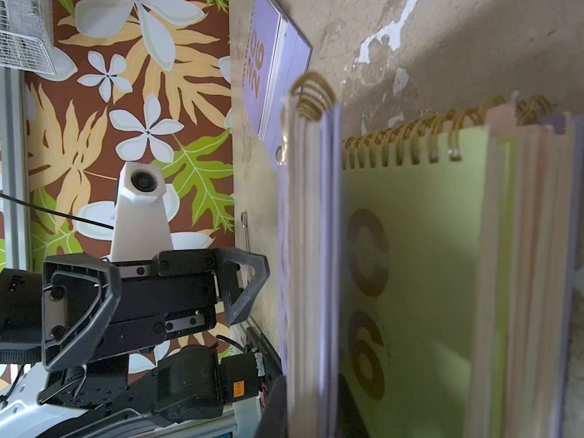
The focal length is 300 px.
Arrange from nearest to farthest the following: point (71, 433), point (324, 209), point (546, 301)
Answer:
point (324, 209) < point (546, 301) < point (71, 433)

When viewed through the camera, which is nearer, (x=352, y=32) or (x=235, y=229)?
(x=352, y=32)

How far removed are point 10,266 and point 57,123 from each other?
0.906 ft

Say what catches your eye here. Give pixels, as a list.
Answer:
- lime green calendar [415, 279]

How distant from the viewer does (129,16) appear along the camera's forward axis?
0.69 m

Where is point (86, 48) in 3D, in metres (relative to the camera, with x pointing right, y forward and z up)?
(-0.429, 0.658, 0.335)

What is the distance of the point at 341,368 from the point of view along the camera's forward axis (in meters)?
0.15

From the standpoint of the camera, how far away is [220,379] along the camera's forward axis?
17.89 inches

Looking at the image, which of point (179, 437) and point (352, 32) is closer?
point (352, 32)

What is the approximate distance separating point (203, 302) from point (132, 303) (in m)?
0.06

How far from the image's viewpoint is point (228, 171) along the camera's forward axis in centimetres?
77.5

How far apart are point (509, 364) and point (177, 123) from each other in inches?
30.05

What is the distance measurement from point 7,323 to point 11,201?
1.524 ft

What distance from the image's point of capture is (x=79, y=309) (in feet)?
0.72

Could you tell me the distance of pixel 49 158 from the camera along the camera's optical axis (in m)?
0.64

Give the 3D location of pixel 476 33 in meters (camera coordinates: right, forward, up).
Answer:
(0.087, 0.136, 0.081)

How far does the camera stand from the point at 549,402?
0.338 feet

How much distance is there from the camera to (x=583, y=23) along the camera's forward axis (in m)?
0.10
